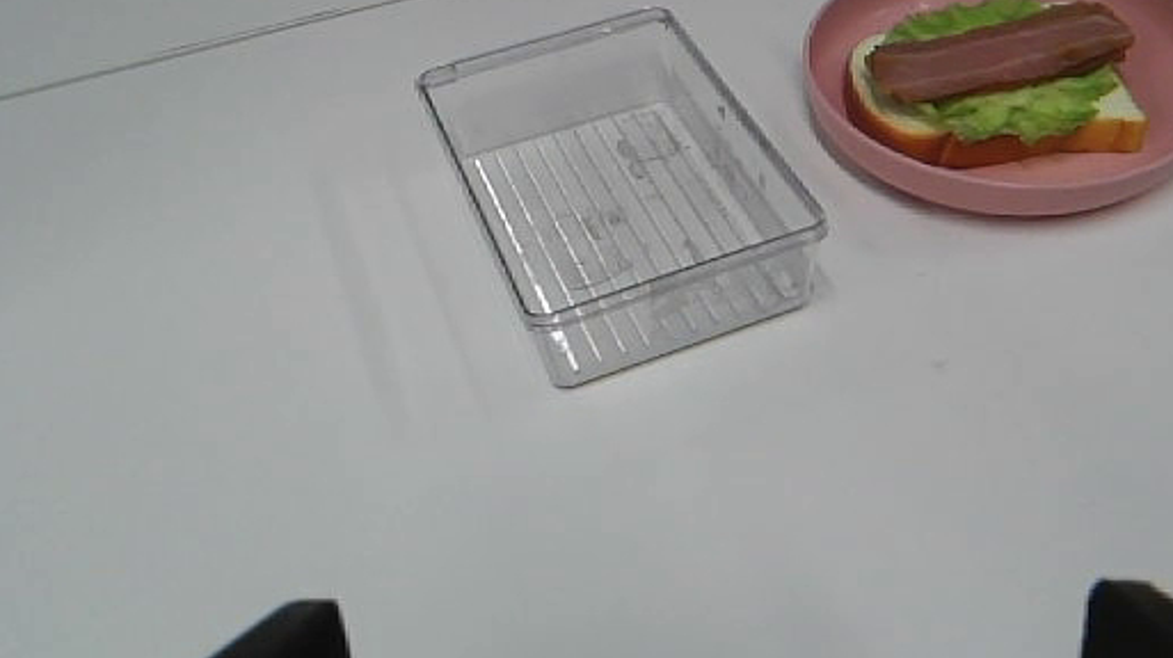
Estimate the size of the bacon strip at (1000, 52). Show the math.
Physical size ≈ 13.3 cm
Edge pixels: (873, 78), (1129, 27)
Apparent size = √((1129 - 873)² + (78 - 27)²) = 261 px
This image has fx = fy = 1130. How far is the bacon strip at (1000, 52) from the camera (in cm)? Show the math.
Distance = focal length × physical size / apparent size = 1130 × 13.3 / 261 = 57.6 cm
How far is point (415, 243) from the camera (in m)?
0.54
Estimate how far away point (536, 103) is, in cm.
58.3
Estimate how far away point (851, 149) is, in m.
0.55
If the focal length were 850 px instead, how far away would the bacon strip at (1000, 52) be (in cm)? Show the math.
Distance = focal length × physical size / apparent size = 850 × 13.3 / 261 = 43.3 cm
